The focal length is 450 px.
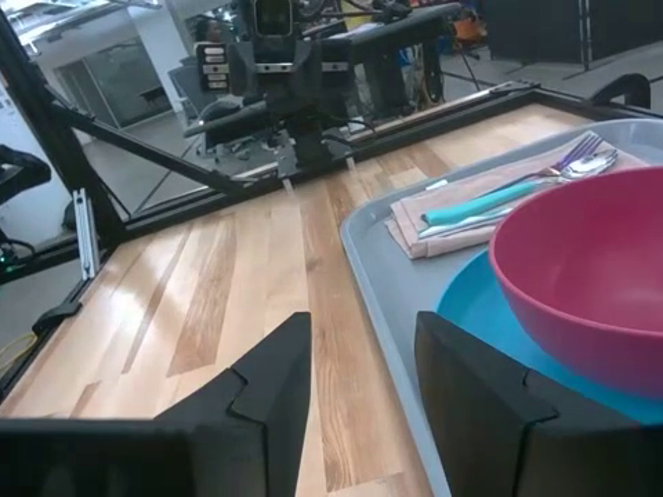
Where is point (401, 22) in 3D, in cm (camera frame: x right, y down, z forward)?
(18.2, -59.5, 118.1)

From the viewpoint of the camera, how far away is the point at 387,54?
1.19m

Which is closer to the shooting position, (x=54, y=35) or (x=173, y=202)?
(x=173, y=202)

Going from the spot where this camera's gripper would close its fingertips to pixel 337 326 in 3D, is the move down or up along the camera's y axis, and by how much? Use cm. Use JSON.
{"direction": "down", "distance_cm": 4.7}

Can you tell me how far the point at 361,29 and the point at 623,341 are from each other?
47.48 inches

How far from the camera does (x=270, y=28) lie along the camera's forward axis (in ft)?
1.76

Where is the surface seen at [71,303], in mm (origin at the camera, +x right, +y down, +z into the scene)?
(-345, 72, 578)

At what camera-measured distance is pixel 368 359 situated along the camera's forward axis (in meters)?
0.33

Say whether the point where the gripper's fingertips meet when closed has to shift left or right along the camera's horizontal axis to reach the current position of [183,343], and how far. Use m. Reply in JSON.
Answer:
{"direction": "left", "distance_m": 0.151}

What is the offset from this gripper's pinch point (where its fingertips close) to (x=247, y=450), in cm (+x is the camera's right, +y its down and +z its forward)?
(-1.7, 0.4, -6.0)

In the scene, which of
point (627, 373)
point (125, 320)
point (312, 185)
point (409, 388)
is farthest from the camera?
point (312, 185)

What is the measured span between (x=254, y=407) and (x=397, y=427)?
0.771 ft

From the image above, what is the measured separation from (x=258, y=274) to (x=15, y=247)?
23.60 inches

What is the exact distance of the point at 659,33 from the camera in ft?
11.48

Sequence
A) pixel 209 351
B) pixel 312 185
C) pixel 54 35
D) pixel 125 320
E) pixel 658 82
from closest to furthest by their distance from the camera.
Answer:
pixel 209 351 < pixel 125 320 < pixel 312 185 < pixel 658 82 < pixel 54 35

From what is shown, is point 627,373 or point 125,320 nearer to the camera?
point 627,373

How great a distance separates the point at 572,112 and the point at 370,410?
0.55 m

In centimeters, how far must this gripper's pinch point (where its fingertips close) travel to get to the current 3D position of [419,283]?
28.9

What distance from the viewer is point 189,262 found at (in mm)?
592

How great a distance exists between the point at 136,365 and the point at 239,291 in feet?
0.41

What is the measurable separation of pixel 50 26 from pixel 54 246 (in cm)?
474.9

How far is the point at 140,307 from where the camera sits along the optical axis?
1.715 feet

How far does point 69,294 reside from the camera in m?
0.61

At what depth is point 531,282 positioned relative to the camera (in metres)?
0.27

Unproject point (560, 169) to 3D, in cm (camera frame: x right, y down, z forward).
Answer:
(23.1, -8.1, 45.8)

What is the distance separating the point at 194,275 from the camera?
1.818ft

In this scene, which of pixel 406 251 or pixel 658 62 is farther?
pixel 658 62
